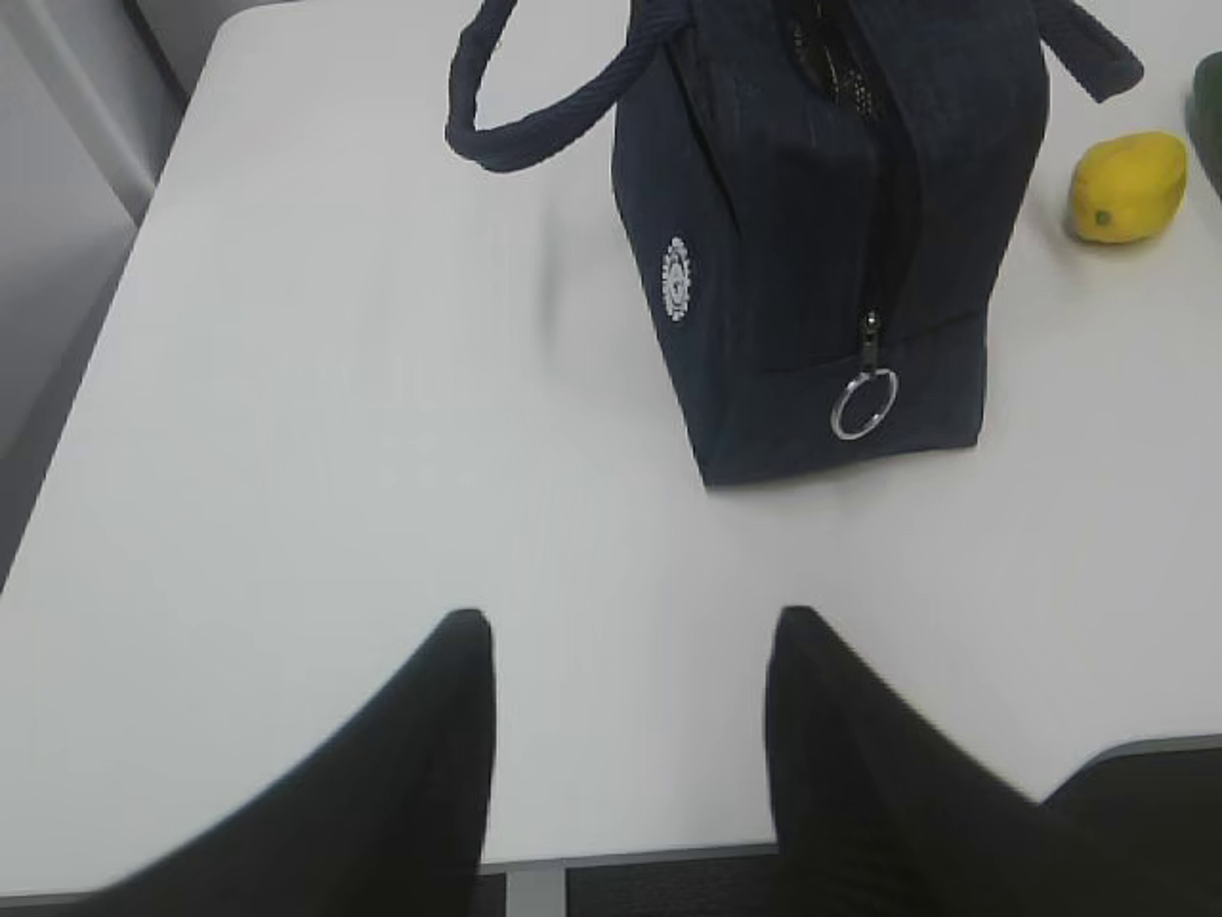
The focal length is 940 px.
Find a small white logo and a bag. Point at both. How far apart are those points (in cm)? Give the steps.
Small white logo: at (676, 266), depth ≈ 31.6 cm
Bag: at (825, 161), depth ≈ 23.4 cm
Offset in the image plane ≈ 3.3 cm
Depth offset = 31.6 - 23.4 = 8.2 cm
Distance = sqrt(offset in the image plane^2 + depth offset^2) = sqrt(3.3^2 + 8.2^2) = 8.8 cm
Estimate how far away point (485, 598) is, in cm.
31.7
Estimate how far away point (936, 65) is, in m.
0.235
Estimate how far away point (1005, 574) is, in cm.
30.2
